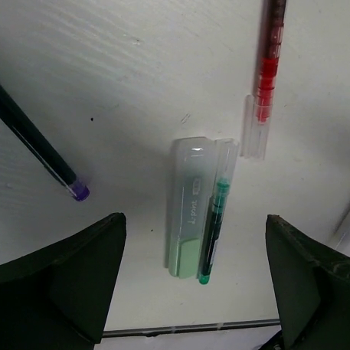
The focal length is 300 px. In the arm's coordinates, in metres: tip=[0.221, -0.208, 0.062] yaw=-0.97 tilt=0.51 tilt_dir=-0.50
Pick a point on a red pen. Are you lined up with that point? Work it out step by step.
Red pen: pixel (268, 69)
Spot straight below the gripper: (160, 169)
Offset right in the picture ~ 0.065 m
Offset up in the picture ~ 0.055 m
Picture right, in the arm's axes = (cos(yaw), sin(yaw)) = (cos(-0.97), sin(-0.97)) = (0.565, -0.825)
Picture up, in the arm's axes = (-sin(yaw), cos(yaw)) = (0.825, 0.565)
Move = offset right * picture right + offset up * picture up = 0.065 * (0.565, -0.825) + 0.055 * (0.825, 0.565) = (0.082, -0.023) m
New position = tip + move = (0.221, -0.208) + (0.082, -0.023) = (0.303, -0.231) m
Length of the move = sqrt(0.082**2 + (-0.023)**2) = 0.085 m
Lined up (within 0.02 m)? 0.085 >= 0.02, so no
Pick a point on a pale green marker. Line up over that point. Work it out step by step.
Pale green marker: pixel (186, 222)
Spot straight below the gripper: (160, 169)
Offset right in the picture ~ 0.015 m
Offset up in the picture ~ -0.052 m
Picture right, in the arm's axes = (cos(yaw), sin(yaw)) = (cos(-0.97), sin(-0.97)) = (0.565, -0.825)
Picture up, in the arm's axes = (-sin(yaw), cos(yaw)) = (0.825, 0.565)
Move = offset right * picture right + offset up * picture up = 0.015 * (0.565, -0.825) + (-0.052) * (0.825, 0.565) = (-0.034, -0.042) m
New position = tip + move = (0.221, -0.208) + (-0.034, -0.042) = (0.187, -0.250) m
Length of the move = sqrt((-0.034)**2 + (-0.042)**2) = 0.054 m
Lined up before moving (within 0.02 m)? 0.054 >= 0.02, so no
